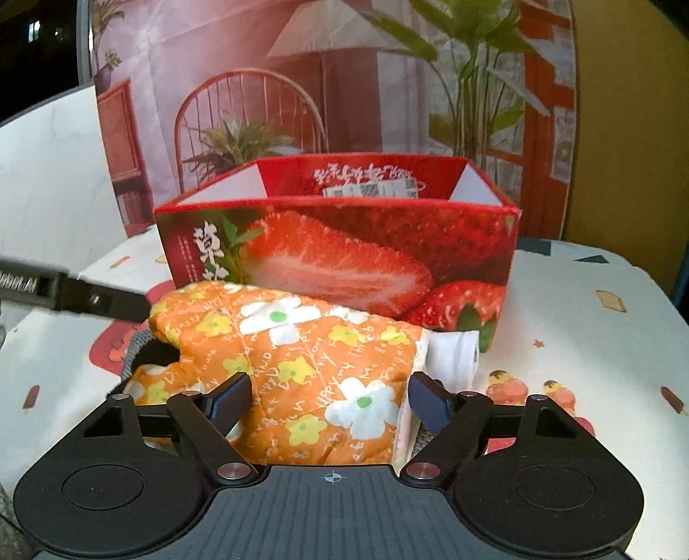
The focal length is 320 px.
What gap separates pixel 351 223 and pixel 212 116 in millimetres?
632

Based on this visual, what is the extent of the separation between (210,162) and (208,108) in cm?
13.9

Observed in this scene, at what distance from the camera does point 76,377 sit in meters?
0.257

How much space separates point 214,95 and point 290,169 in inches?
15.43

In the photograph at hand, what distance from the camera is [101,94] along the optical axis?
65.3 cm

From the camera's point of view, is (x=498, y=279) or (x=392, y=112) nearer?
(x=498, y=279)

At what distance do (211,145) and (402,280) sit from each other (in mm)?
666

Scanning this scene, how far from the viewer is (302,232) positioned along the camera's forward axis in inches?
9.31

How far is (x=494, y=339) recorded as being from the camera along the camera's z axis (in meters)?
0.271

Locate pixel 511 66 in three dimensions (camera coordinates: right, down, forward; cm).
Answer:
(33.3, -42.6, 39.9)

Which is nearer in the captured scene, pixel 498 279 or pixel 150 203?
pixel 498 279

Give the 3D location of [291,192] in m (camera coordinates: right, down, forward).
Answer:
(-0.057, -0.157, 0.454)

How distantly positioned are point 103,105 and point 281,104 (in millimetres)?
642

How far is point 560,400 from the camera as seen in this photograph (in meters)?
0.199

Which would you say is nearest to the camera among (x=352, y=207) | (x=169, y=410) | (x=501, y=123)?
(x=169, y=410)

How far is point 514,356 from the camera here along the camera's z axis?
24.8 centimetres

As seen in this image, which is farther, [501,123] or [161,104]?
[161,104]

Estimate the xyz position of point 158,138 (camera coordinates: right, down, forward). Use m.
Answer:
(-0.466, -0.436, 0.703)

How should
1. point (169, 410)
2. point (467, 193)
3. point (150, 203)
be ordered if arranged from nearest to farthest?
point (169, 410) → point (467, 193) → point (150, 203)

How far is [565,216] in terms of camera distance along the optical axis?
0.508m

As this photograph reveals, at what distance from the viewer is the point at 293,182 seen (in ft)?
1.462

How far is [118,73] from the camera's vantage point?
604 mm

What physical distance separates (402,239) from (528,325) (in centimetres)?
17.5
